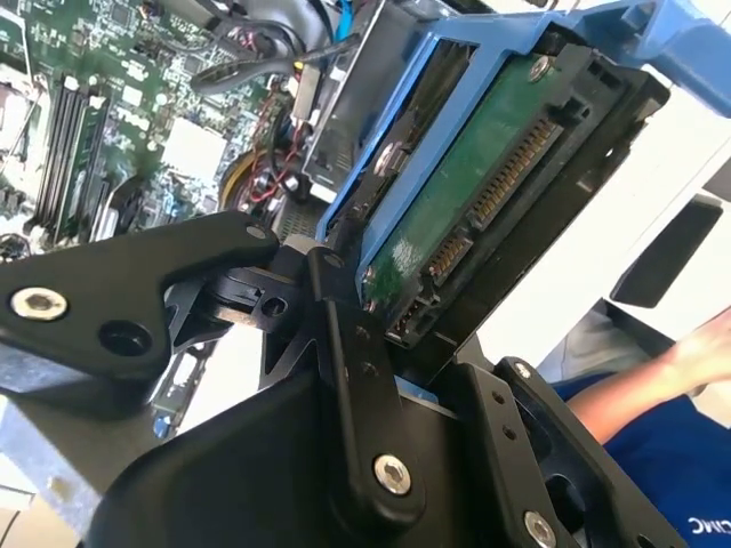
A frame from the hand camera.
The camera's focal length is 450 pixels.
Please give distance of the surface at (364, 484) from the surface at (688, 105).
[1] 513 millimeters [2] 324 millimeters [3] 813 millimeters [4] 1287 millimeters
[1]
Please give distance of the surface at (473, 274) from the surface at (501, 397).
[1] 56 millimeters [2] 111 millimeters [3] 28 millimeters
[3]
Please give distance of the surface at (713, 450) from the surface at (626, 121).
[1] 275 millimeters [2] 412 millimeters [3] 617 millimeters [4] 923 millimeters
[4]
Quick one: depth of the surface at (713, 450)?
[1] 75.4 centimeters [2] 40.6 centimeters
[1]
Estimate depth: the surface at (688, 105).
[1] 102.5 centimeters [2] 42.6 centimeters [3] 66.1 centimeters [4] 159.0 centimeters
[2]
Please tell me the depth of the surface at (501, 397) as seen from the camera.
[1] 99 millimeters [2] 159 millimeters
[1]
